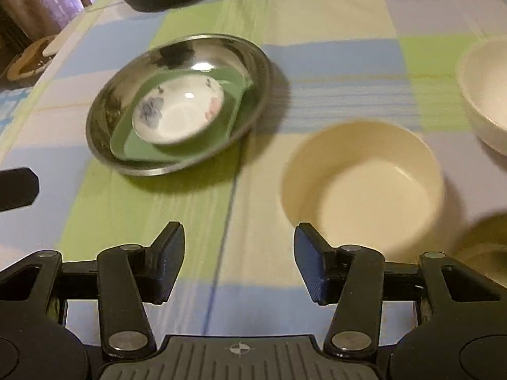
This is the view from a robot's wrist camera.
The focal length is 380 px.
Query: How wide does the hand have to open to take the white saucer at pixel (182,106)?
Result: About 0.10 meters
Query: Where along the depth axis is the green plate at pixel (128,147), counting from the camera?
Result: About 0.40 meters
Query: Depth of the steel bowl at pixel (202,53) from the viewer?
Result: About 0.45 meters
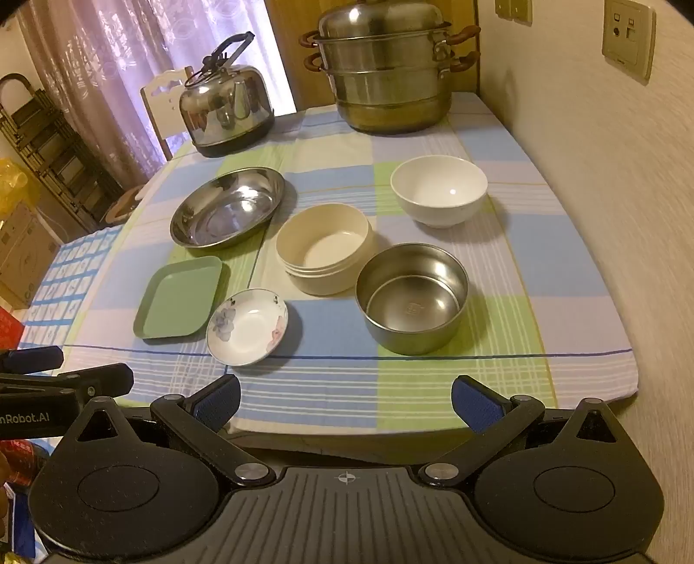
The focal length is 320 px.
Query: How wide does the hand have to open to take the steel bowl at pixel (410,290)?
Result: About 0.11 meters
Query: Where along the depth axis is the white saucer at pixel (247,328), counting from the camera?
Result: About 0.37 meters
Query: Depth of the kettle at pixel (227,112) from the viewer?
Result: About 0.61 meters
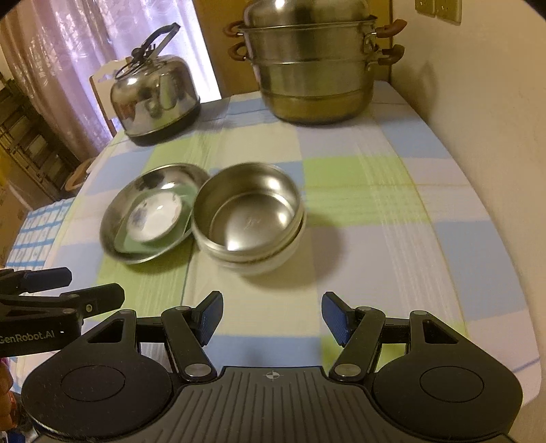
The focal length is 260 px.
Query: Where along the depth axis is the steel bowl at pixel (247,214), counting from the camera?
Result: About 0.30 meters
Query: Depth of the white saucer at pixel (156,214) from the viewer?
Result: About 0.40 meters
